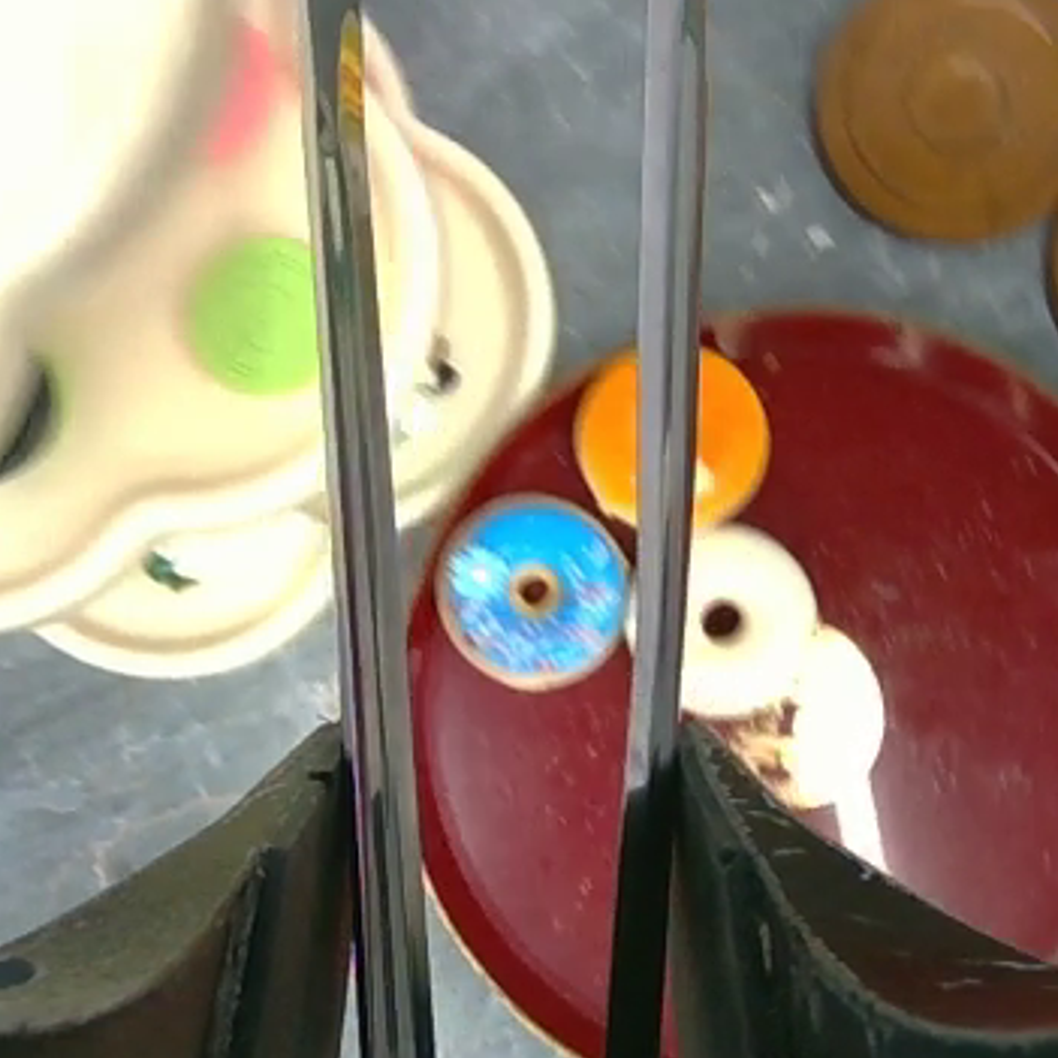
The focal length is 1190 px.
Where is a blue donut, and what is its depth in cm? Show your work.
Location: (532, 586)
Edges: (466, 525), (600, 659)
Size in pixels = √((600 - 466)² + (659 - 525)²) = 190 px
Physical size ≈ 6.9 cm
Depth = focal length × physical size / size in pixels = 1190 × 6.9 / 190 = 43.2 cm
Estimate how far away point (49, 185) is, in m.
0.21
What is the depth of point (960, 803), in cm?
45.1
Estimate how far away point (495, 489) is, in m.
0.45
